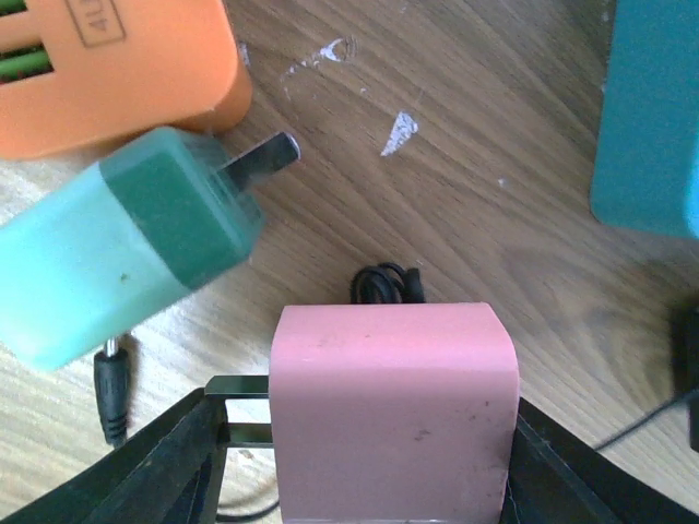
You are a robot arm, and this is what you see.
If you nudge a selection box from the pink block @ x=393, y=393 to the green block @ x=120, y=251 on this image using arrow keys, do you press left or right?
Left.
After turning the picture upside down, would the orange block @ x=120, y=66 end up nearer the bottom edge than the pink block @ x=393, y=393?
Yes.
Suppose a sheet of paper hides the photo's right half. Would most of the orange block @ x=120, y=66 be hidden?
No.
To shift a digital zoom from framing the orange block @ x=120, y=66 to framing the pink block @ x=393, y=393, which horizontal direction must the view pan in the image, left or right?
Right.
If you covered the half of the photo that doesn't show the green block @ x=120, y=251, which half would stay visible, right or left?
Left.
